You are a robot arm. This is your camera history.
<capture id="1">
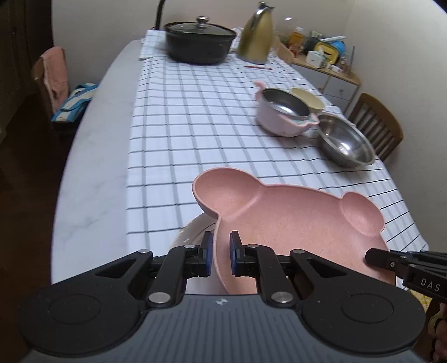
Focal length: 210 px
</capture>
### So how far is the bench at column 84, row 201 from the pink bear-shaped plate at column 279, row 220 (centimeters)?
26.9 centimetres

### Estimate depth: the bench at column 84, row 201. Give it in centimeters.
26.3 centimetres

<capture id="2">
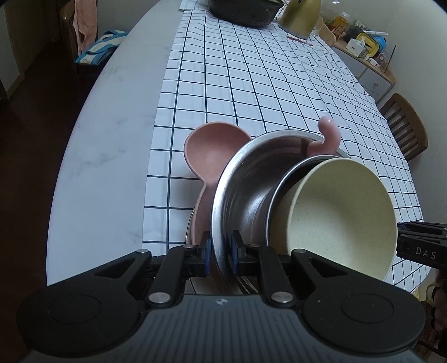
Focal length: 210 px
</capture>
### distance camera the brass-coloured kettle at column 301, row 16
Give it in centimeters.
56.1 centimetres

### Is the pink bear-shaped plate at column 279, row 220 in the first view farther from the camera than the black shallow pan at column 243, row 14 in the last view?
nope

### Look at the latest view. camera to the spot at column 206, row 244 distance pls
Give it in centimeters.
12.0 centimetres

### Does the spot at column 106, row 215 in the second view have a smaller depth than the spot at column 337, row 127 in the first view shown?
yep

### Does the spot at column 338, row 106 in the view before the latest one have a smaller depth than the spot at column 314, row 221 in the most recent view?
nope

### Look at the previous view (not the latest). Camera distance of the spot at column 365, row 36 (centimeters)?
83.7 centimetres

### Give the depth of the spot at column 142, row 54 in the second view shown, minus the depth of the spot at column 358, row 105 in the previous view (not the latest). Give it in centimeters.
-71.9 centimetres

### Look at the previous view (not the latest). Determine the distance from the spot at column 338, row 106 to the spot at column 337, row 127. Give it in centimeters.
89.4 centimetres

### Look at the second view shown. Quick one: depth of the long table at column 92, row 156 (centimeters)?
22.5 centimetres

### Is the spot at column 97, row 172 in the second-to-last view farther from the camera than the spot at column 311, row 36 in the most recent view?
nope

